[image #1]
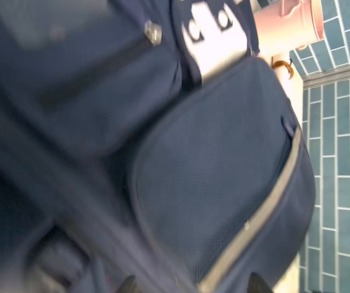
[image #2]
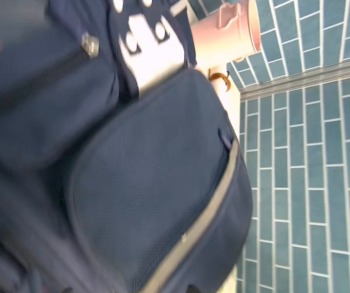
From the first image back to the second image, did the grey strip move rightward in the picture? no
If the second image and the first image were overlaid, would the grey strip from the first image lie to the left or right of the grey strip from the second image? right
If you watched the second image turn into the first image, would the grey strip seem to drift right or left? right
